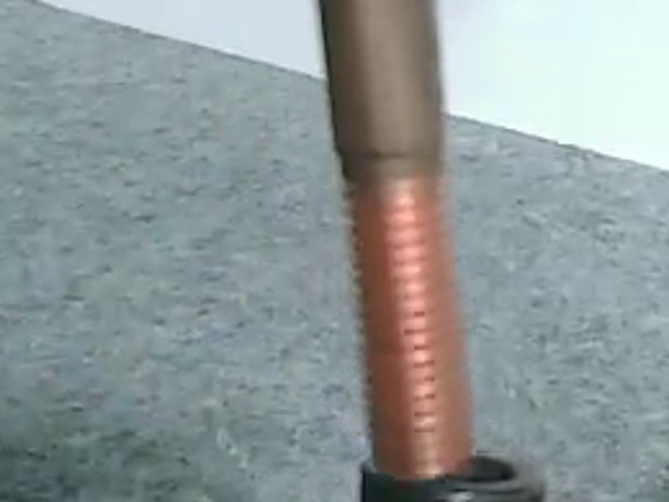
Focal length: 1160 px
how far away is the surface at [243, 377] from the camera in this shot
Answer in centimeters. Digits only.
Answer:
36.8
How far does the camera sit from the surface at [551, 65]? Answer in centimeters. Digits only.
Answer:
51.5
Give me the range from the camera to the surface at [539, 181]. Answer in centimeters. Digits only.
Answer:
49.2
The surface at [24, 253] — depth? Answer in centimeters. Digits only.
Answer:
44.3
